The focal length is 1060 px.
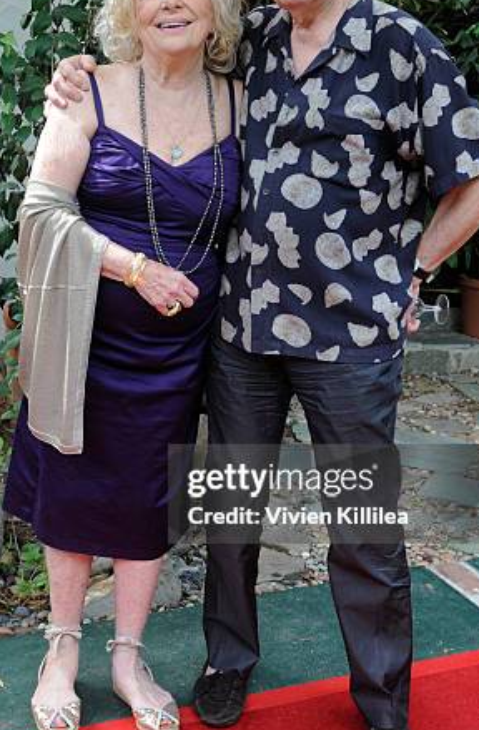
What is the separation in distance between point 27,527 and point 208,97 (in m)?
1.53

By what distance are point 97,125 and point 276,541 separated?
172cm

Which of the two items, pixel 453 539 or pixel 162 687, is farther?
pixel 453 539

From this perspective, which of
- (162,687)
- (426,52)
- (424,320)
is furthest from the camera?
(424,320)

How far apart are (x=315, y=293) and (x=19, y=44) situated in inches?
116

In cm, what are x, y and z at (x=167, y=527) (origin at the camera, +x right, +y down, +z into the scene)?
(-16, 36, 240)

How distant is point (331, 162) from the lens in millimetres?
2061

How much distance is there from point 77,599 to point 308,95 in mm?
1220

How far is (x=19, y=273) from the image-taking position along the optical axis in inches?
88.0

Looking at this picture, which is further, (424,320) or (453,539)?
(424,320)

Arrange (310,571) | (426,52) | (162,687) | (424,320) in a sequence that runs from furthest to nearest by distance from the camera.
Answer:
(424,320) → (310,571) → (162,687) → (426,52)

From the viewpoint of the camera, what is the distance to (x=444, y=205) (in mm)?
2179

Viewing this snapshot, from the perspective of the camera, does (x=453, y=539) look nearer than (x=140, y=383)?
No

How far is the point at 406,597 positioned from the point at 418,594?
2.88 ft

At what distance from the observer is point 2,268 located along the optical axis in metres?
4.86

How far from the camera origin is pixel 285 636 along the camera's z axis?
2821 millimetres

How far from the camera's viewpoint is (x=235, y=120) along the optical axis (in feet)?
7.37

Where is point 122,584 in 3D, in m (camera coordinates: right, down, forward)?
(-0.27, 0.50, 2.43)

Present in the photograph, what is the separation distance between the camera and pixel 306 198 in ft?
6.82

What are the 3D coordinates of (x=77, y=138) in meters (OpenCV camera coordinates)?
(-0.32, -0.45, 2.11)

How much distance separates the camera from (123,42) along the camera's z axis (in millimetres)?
2205

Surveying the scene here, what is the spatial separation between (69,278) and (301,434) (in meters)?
2.34

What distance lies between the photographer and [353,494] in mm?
2212
